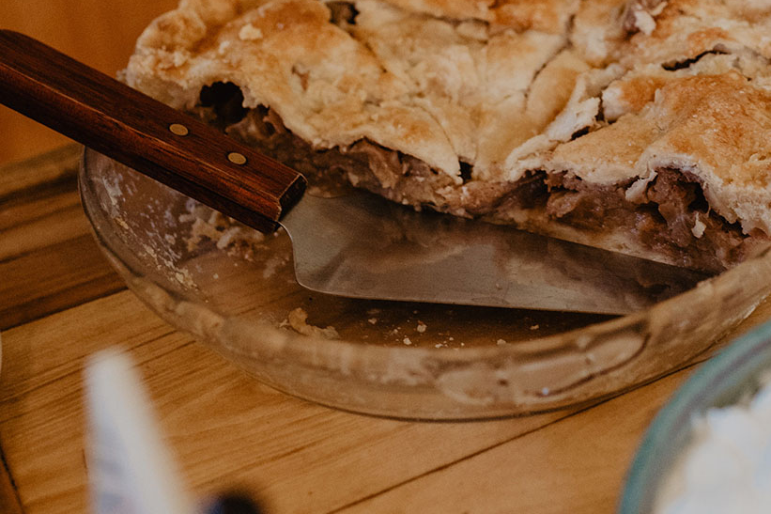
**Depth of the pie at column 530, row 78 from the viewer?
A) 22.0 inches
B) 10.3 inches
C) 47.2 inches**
A)

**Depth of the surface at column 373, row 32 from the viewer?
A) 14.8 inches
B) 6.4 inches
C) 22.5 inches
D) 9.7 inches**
C)

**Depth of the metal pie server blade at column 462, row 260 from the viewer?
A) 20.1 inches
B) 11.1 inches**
A)

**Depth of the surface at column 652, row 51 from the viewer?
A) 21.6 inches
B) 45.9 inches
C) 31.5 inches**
A)

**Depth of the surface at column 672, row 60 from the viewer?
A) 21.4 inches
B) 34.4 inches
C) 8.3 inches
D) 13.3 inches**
A)

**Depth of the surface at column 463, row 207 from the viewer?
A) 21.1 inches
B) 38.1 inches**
A)

